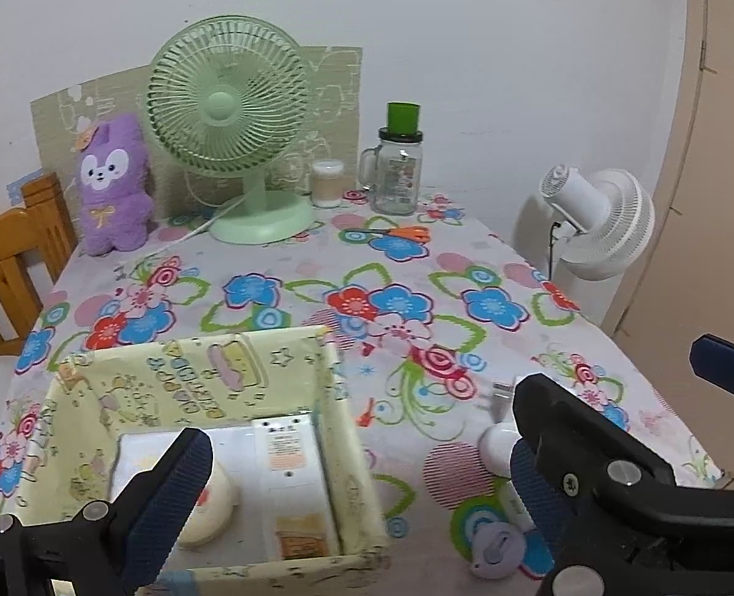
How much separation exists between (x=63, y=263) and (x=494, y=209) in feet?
3.08

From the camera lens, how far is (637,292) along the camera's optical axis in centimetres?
113.4

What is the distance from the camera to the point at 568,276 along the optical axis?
3.688 ft

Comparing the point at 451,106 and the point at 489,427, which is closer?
the point at 489,427

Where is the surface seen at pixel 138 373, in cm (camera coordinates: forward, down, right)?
(22.0, 4.9, -15.5)

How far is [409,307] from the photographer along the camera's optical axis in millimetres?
423

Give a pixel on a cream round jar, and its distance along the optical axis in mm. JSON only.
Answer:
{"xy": [213, 506], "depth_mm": 209}

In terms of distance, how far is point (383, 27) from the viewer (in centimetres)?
55.3

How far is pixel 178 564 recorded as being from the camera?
0.18 m

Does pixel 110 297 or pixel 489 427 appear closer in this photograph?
pixel 489 427

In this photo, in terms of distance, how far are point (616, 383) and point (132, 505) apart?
0.42m

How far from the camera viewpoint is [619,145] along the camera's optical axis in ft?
2.87

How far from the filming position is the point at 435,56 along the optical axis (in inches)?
24.11

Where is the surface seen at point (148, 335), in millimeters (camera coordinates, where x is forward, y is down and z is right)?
(364, 38, -238)

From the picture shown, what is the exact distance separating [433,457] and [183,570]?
205 millimetres

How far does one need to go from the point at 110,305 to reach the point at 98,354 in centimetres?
24.8

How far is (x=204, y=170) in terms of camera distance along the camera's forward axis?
43.8 cm

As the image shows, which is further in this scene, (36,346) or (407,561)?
(36,346)

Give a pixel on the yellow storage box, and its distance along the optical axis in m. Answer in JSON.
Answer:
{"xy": [232, 377], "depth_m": 0.240}
